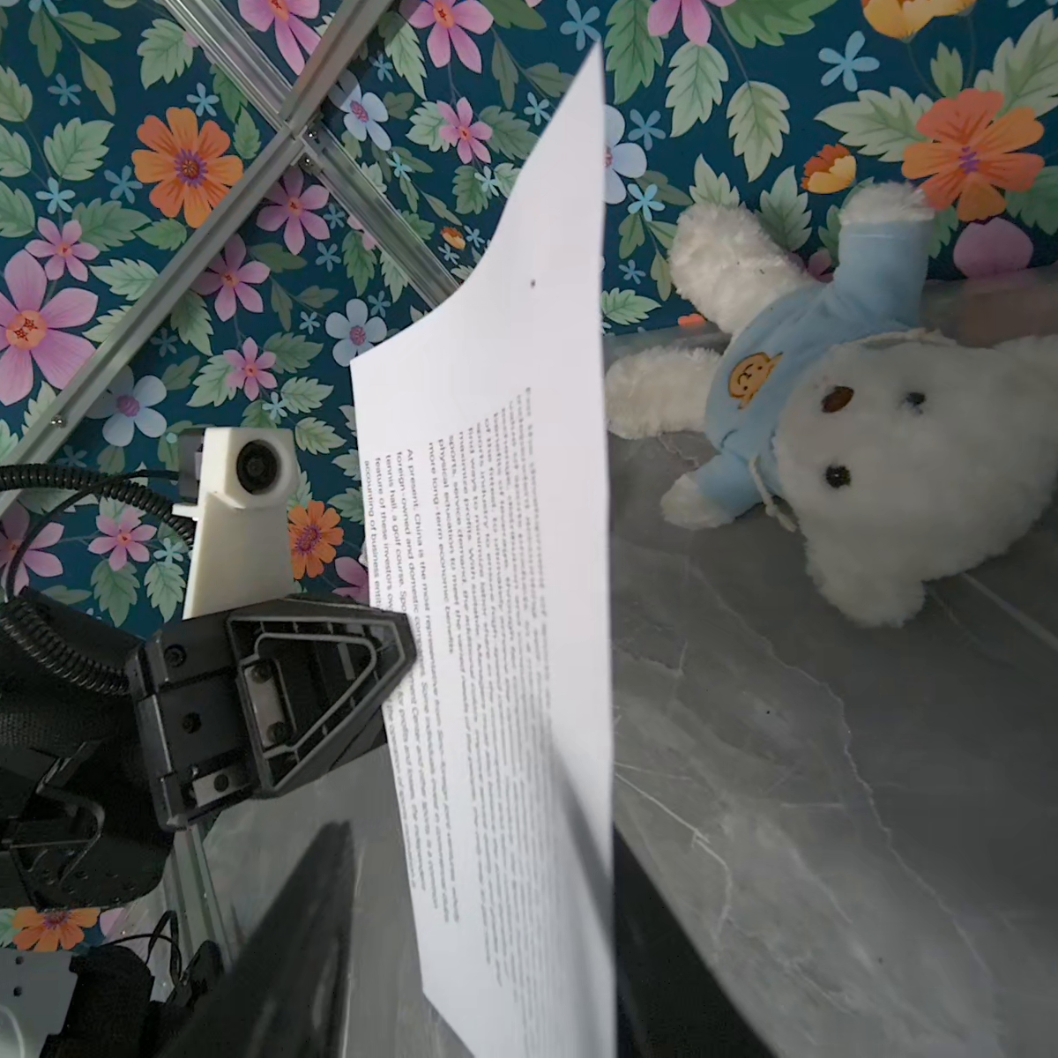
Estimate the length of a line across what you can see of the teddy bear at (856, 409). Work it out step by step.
Actual span ≈ 29.0 cm
Edges: (670, 251), (1011, 541)
Span in the image = √((1011 - 670)² + (541 - 251)²) = 448 px
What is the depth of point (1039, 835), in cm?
24.6
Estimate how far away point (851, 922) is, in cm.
27.1
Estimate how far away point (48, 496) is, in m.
0.664
